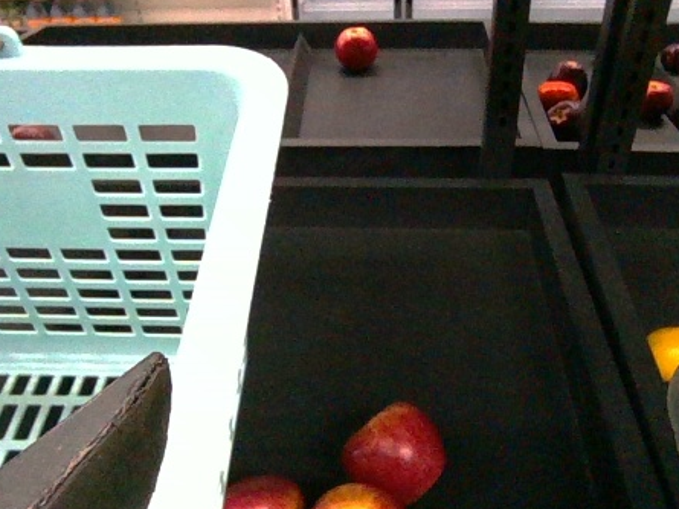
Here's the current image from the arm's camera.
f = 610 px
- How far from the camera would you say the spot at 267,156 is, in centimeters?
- 22.6 cm
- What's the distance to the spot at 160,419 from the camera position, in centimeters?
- 9.7 cm
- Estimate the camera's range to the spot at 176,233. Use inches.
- 12.8 in
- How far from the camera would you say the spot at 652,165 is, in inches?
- 34.2 in
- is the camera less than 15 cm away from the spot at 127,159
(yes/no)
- no
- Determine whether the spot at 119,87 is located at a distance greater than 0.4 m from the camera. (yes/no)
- no
